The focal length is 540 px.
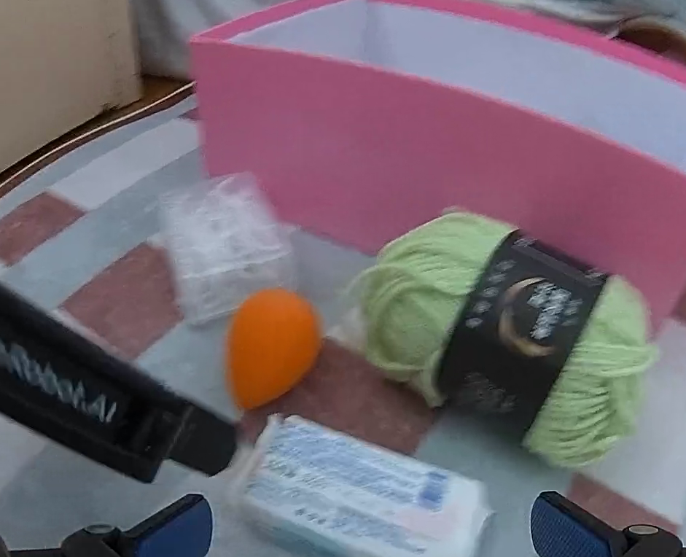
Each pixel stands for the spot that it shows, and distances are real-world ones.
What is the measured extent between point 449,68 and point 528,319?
30.8 cm

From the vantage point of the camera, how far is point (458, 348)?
19.4cm

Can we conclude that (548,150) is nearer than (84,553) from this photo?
No

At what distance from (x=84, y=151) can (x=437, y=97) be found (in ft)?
1.056

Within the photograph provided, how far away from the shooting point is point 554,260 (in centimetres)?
19.5

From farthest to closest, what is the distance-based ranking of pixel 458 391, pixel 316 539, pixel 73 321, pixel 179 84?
1. pixel 179 84
2. pixel 73 321
3. pixel 458 391
4. pixel 316 539

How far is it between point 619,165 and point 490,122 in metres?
0.057

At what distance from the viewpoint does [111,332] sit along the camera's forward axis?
0.263 m

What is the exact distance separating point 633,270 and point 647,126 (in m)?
0.202

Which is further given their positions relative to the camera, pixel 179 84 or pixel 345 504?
pixel 179 84

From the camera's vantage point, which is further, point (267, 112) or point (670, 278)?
point (267, 112)

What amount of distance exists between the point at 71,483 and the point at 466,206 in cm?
21.8

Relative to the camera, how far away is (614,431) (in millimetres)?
182

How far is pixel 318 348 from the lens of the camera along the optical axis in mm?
233

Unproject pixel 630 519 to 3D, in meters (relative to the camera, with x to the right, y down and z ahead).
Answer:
(0.123, 0.098, 0.190)

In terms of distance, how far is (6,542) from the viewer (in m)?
0.173

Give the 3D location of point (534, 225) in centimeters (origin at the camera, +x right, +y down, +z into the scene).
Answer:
(8.7, -2.6, 23.9)

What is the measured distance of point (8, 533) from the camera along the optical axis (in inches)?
6.91

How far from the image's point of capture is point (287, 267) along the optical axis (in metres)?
0.270

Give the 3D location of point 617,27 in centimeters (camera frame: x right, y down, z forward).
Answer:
(22.6, -22.6, 38.9)

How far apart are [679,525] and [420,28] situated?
39.8 centimetres

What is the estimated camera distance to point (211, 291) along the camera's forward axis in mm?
260

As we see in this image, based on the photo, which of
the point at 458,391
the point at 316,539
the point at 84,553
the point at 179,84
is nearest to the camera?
the point at 84,553
